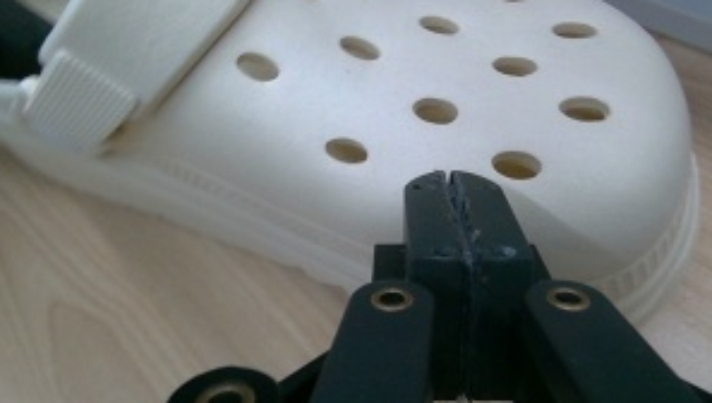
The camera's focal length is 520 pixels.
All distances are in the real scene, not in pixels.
As the crow flies, the point at (670,173) to the point at (171,217) is 6 inches.
The estimated depth of the point at (483,200) from the camera is 4 inches.
The point at (511,137) has a depth from the camera of 5 inches.
In this photo, of the point at (317,89) and the point at (670,173), the one closer to the camera is the point at (670,173).
